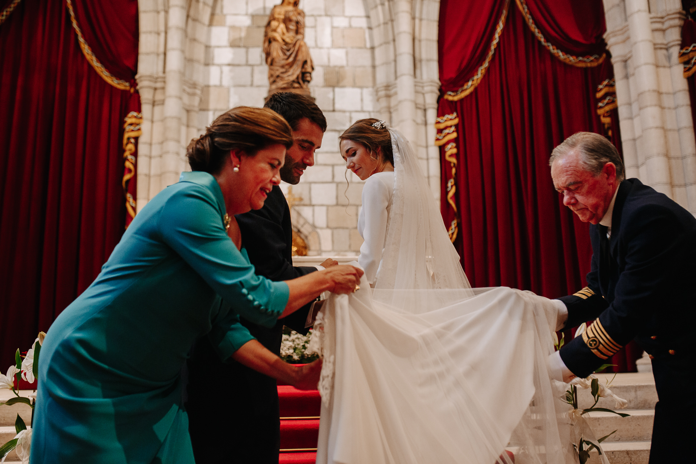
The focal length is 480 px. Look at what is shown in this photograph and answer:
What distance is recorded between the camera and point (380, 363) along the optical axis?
1.65m

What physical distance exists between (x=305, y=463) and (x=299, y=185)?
4806 millimetres

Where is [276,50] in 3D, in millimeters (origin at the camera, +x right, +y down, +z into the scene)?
(-989, -2507, 6691)

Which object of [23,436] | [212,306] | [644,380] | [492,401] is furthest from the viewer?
[644,380]

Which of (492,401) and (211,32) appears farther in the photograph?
(211,32)

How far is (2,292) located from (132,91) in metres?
3.16

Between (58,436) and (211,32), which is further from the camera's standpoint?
(211,32)

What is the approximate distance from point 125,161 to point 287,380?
6056 millimetres

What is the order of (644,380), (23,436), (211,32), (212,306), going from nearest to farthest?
(212,306)
(23,436)
(644,380)
(211,32)

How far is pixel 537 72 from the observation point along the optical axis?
6551mm

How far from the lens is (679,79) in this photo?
17.8 ft

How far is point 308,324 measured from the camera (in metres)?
1.82

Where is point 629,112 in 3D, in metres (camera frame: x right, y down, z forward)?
(3.32, -1.41, 5.71)

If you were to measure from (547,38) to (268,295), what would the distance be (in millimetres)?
6645

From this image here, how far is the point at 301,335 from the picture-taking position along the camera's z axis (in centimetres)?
468

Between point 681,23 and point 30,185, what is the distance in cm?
818

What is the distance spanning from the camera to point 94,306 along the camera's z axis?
1.24 meters

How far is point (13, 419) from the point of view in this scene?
12.0ft

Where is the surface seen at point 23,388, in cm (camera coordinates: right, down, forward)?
(-320, 155, 478)

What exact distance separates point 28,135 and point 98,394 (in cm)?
656

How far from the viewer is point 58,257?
622cm

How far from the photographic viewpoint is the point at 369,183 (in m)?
2.63
